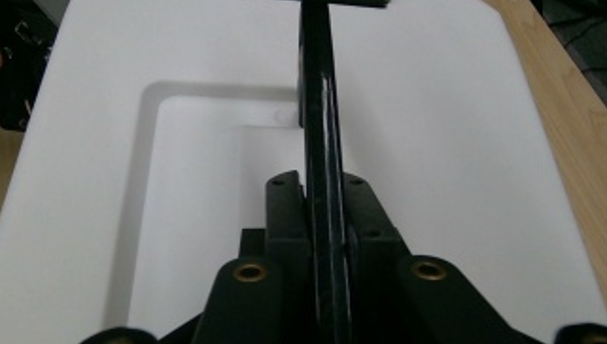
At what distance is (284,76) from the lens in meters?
0.181

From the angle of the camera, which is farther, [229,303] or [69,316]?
[69,316]

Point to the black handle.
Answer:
(324, 138)

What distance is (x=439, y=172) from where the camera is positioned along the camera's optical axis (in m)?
0.168

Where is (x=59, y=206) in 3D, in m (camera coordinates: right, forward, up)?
(-0.084, 0.137, -0.012)

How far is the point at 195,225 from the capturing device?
0.500ft

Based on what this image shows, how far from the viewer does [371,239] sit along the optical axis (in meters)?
0.075

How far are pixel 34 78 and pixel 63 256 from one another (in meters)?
0.168

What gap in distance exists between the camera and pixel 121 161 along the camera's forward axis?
0.505 ft

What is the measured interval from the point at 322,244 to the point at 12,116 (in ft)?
0.803

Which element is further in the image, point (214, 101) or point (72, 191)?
point (214, 101)

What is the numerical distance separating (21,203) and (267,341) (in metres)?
0.123

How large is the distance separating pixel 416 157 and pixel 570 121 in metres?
0.329

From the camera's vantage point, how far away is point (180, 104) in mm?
176

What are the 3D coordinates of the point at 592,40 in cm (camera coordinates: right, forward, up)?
(92.7, 137.2, 42.2)

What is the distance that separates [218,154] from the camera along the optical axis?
16.8 cm

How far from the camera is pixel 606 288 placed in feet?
1.151
